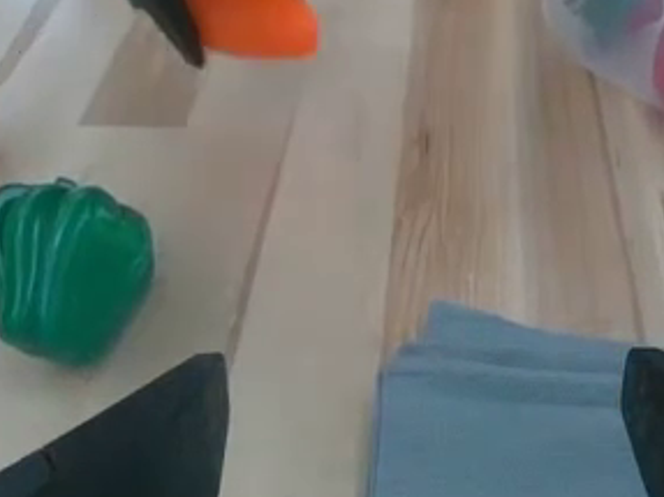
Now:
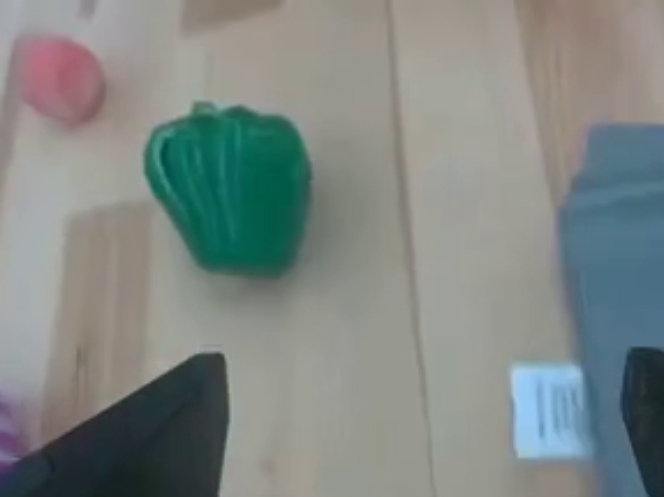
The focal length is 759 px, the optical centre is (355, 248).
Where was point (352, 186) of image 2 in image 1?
[190, 302]
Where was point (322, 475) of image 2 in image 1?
out of view
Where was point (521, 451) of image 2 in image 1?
out of view
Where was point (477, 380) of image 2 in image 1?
out of view
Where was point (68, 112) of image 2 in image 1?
out of view
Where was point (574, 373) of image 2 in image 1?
out of view
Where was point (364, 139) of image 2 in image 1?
[217, 262]
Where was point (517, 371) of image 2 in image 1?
out of view
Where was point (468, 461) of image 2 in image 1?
out of view
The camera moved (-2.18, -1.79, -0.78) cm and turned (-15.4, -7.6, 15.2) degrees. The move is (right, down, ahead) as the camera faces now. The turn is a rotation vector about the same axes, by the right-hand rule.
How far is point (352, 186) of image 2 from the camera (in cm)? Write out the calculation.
Match in image 1: (190, 302)
Lens distortion: small
Without the rotation = (190, 302) rotated by (15.4, 7.6, -15.2) degrees = (284, 127)
Disparity in x = 284 - 352 = -68 px
Pixels from centre = 284 - 355 = -71 px
Depth = (focal length * move right - pixels from centre * move ahead) / disparity = (759 * (-2.18) - (-71) * (-0.78)) / (-68) = (-1654.62 - 55.38) / (-68) = -1710 / (-68) = 25.1 cm
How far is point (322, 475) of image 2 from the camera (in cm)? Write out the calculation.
Match in image 1: out of view, so can't triangulate
Depth by eye: about 21.5 cm
